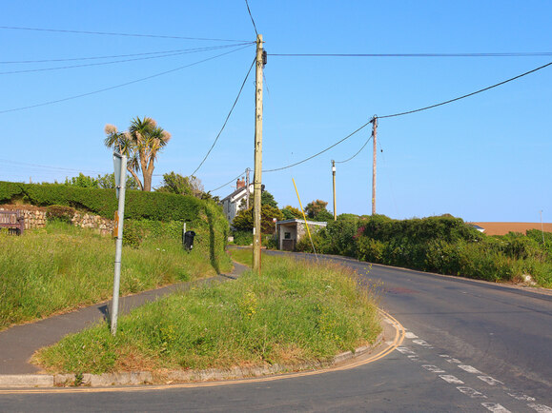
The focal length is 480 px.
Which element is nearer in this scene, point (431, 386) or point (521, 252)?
point (431, 386)

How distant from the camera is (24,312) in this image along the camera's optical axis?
29.2 feet

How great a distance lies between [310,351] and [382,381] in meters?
1.38

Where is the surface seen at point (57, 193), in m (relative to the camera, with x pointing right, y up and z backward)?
(-10.27, 0.60, -22.53)

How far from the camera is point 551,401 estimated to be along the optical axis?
5975 mm

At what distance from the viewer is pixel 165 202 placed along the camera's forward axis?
83.3 ft

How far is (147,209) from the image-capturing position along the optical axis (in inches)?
975

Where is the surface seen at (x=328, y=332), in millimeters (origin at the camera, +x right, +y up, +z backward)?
(945, -2278, -8651)

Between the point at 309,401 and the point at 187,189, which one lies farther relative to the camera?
the point at 187,189

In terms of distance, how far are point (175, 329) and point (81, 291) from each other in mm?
4427

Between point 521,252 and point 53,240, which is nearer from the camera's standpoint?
point 53,240

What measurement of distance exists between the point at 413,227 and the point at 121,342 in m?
27.7

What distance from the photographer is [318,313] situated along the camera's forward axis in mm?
9440

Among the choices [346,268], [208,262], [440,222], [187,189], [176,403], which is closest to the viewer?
[176,403]

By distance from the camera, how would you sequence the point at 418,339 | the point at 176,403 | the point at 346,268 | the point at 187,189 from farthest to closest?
the point at 187,189 > the point at 346,268 > the point at 418,339 > the point at 176,403

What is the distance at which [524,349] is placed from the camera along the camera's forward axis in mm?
8834

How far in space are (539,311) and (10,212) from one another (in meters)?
19.4

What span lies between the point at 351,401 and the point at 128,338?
11.1 ft

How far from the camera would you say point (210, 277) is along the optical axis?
727 inches

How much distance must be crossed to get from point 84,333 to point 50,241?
8.97 m

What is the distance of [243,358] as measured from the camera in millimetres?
7334

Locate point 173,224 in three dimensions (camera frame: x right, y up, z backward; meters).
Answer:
(-5.46, -0.94, -25.64)

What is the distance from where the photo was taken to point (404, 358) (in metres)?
8.44
